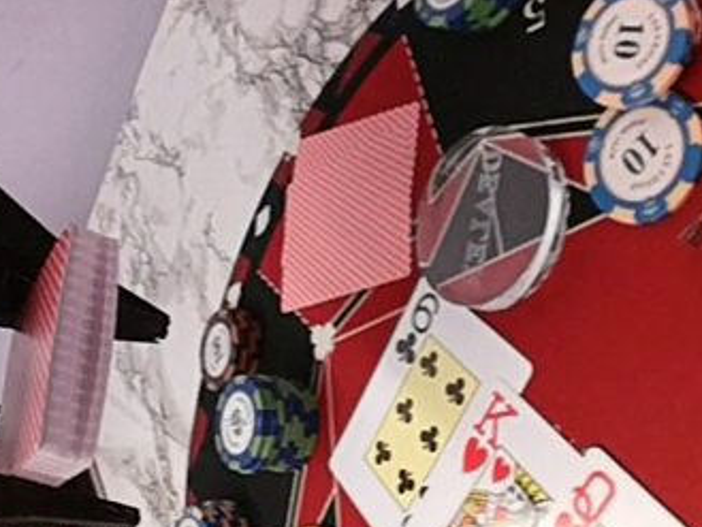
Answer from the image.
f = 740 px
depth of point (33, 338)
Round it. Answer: About 19 centimetres
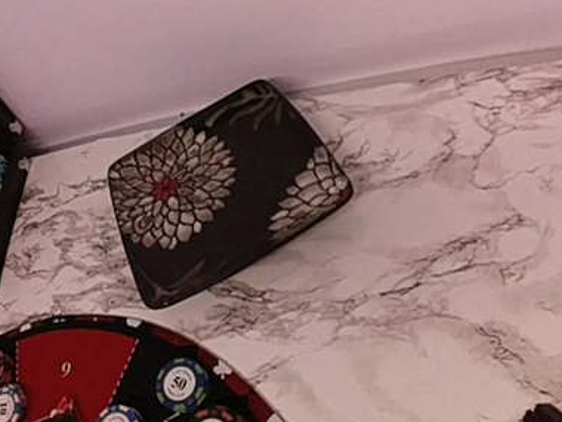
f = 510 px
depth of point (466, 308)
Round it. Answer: About 34 centimetres
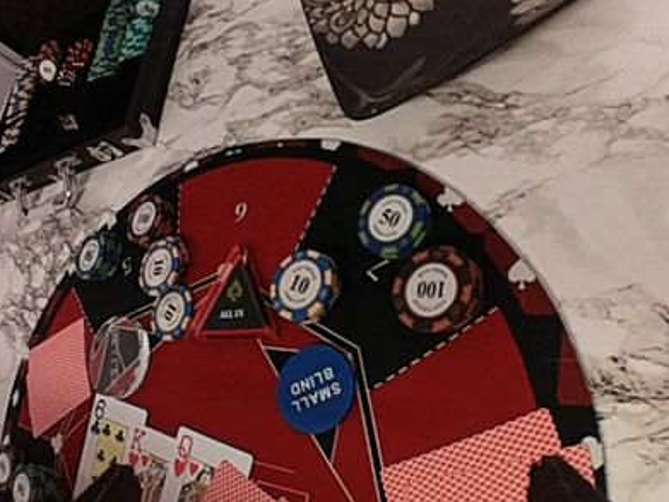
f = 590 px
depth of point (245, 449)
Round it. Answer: About 32 centimetres
